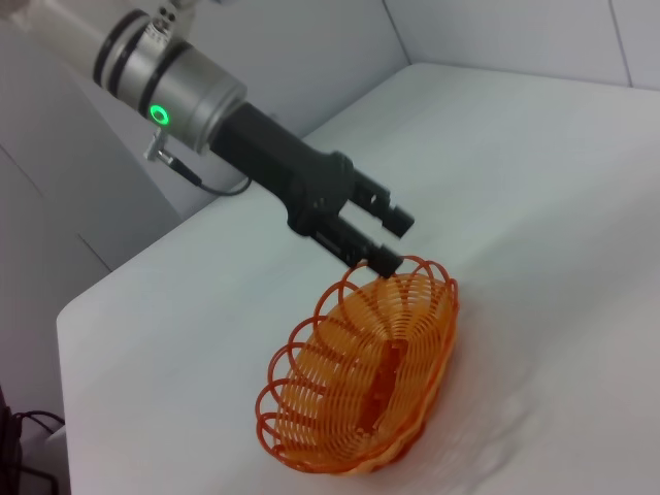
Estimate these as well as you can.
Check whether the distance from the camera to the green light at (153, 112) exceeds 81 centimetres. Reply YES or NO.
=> NO.
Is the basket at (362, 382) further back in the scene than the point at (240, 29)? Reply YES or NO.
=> NO.
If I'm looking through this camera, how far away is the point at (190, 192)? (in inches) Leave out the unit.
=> 36.0
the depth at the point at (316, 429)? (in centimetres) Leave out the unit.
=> 47.0
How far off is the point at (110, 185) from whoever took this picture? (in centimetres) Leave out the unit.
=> 135.0
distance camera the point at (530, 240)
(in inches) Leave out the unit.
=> 21.4
